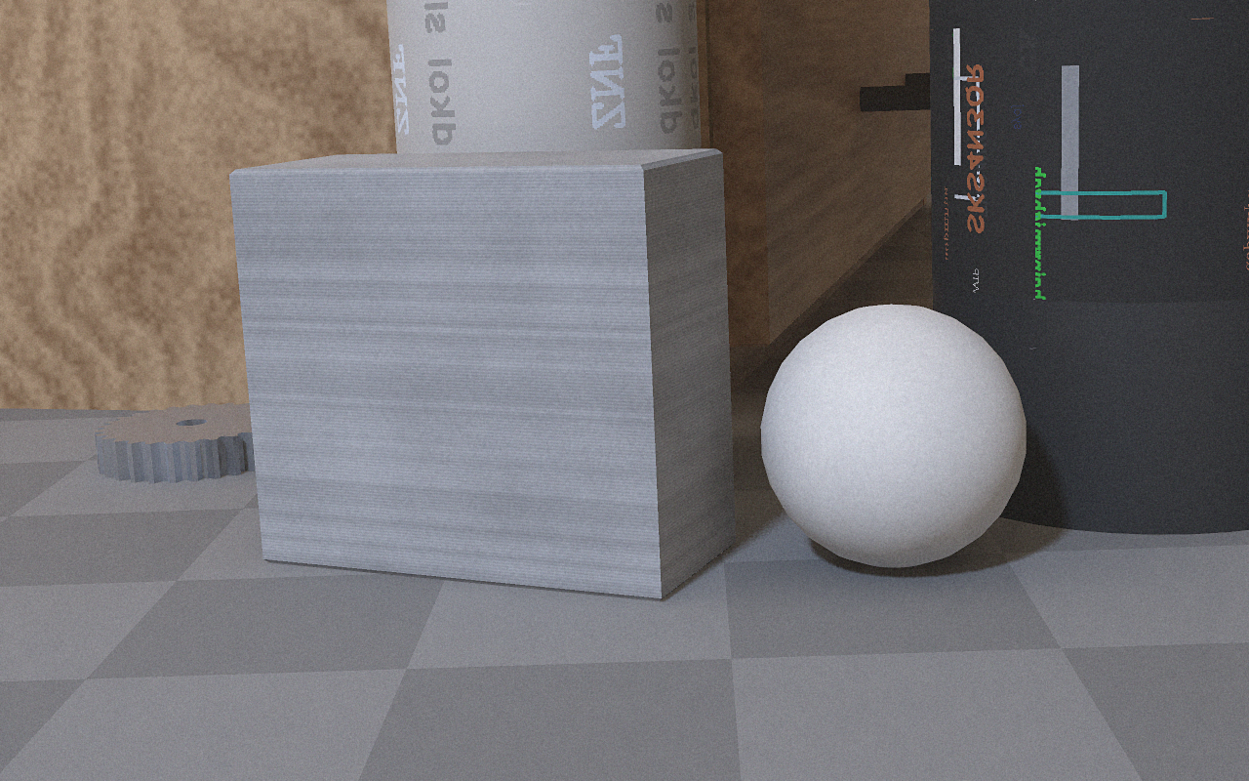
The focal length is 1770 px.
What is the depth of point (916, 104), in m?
0.55
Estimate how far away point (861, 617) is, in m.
0.27
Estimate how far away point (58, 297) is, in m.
0.45
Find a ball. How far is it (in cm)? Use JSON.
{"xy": [893, 435], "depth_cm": 26.8}
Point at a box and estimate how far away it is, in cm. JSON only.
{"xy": [491, 365], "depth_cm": 28.2}
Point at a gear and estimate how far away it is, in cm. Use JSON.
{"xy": [178, 444], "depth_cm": 37.0}
